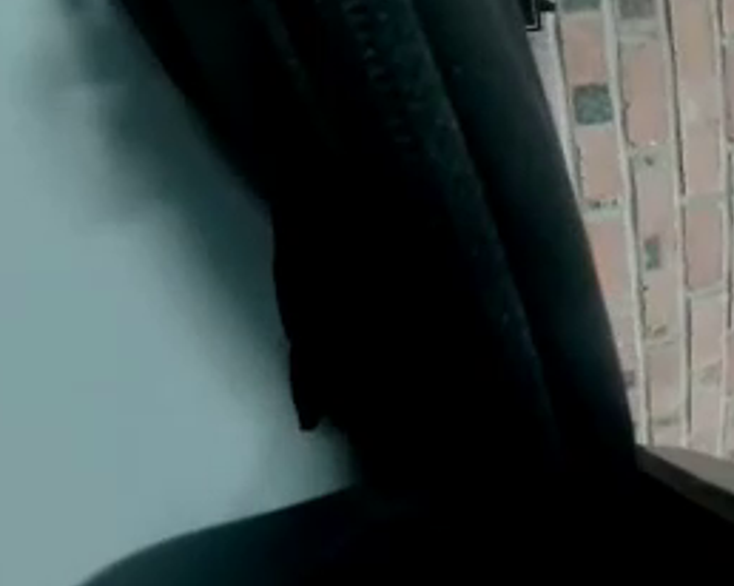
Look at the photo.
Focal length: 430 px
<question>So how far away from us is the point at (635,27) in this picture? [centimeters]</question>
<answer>31.5 cm.</answer>
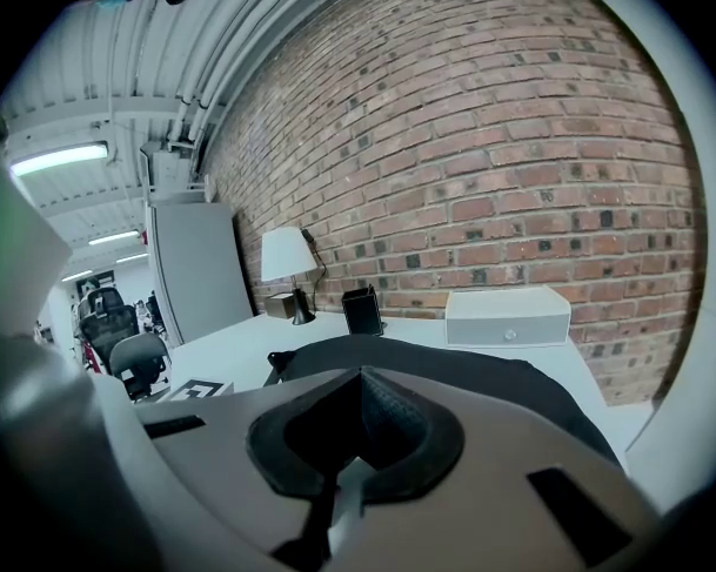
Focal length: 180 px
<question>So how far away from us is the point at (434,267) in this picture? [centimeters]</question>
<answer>48.0 cm.</answer>
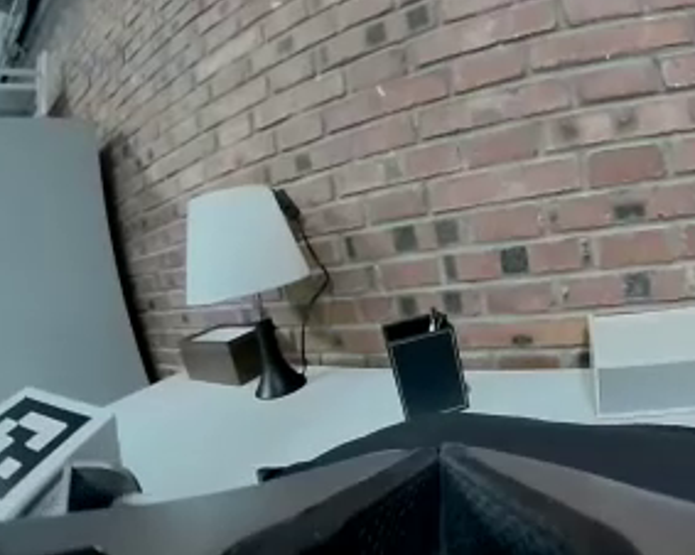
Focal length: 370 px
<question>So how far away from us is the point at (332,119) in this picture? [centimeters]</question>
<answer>65.4 cm.</answer>
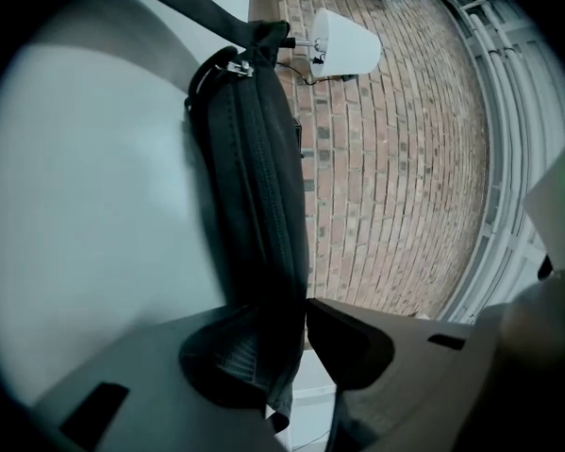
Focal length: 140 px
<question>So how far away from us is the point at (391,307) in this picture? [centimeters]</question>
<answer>73.0 cm.</answer>
